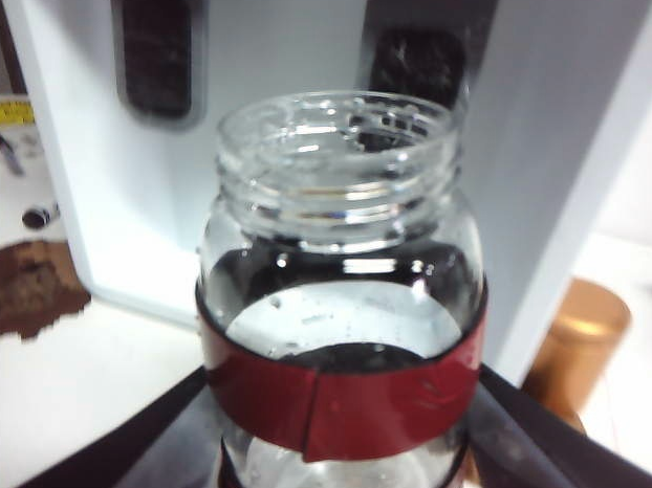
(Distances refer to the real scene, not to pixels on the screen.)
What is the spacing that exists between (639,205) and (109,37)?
0.445 m

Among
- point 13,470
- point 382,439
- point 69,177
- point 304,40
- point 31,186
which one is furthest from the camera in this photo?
point 31,186

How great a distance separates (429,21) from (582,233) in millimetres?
95

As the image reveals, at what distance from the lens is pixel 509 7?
16.2 centimetres

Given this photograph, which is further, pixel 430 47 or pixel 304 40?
pixel 304 40

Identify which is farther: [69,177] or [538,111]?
[69,177]

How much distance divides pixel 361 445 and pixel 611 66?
14.5 cm

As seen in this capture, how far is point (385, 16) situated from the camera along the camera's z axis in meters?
0.169

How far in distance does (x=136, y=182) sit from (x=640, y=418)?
33.5 centimetres

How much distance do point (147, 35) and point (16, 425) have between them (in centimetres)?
20.2

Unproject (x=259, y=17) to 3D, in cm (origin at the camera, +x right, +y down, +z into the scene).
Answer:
(-2.8, -9.6, 20.2)

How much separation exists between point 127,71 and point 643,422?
1.104ft

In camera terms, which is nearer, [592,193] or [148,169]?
[592,193]

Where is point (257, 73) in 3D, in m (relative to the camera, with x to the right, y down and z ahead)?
(-0.031, -0.077, 0.217)

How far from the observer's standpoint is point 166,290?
30.8cm

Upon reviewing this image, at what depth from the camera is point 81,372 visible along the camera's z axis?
27.5 centimetres

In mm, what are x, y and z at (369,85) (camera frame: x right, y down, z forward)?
(17, -61, 182)

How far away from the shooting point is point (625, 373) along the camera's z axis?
12.35 inches

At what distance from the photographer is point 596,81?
0.156 metres

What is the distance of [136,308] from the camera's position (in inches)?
12.04

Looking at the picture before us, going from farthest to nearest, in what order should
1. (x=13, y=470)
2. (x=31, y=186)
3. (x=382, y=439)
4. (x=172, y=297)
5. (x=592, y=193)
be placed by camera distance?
(x=31, y=186) > (x=172, y=297) > (x=13, y=470) > (x=592, y=193) > (x=382, y=439)

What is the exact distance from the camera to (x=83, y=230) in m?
0.289

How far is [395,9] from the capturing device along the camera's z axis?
0.167m
